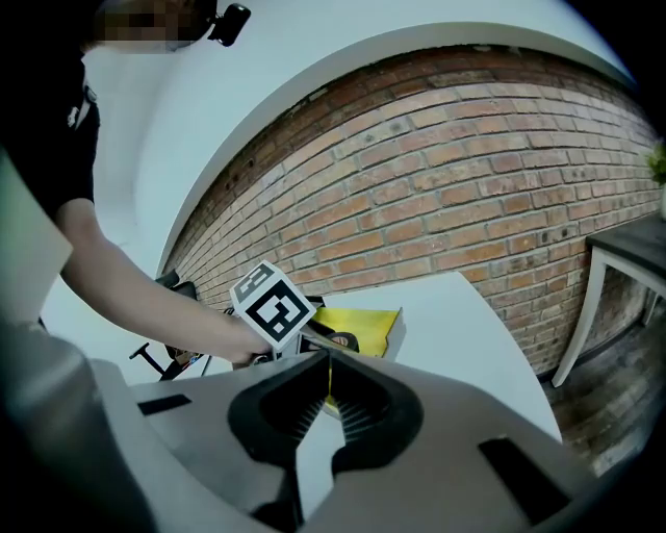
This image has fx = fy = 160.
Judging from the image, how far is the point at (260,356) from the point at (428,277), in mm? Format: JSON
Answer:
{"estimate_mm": 466}
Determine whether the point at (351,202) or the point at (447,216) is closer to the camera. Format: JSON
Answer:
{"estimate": "point at (447,216)"}
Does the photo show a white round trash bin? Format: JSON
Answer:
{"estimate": false}
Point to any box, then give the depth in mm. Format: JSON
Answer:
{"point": [369, 322], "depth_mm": 305}
